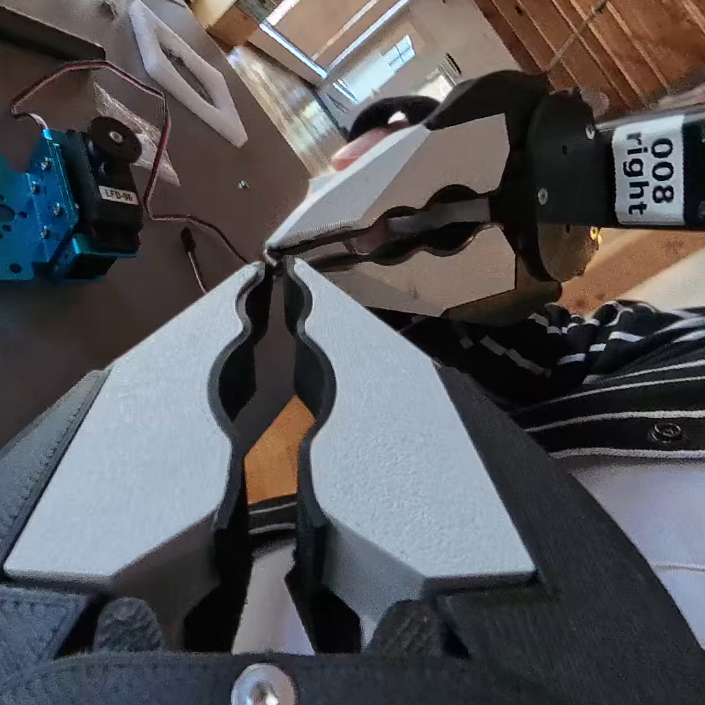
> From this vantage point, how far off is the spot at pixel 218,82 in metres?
0.537 metres
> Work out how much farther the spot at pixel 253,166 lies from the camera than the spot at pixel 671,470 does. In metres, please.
0.255 metres
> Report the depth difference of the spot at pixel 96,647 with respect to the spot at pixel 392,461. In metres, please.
-0.024 metres
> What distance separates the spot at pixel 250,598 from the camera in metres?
0.224 metres
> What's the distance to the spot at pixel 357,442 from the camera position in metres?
0.083 metres
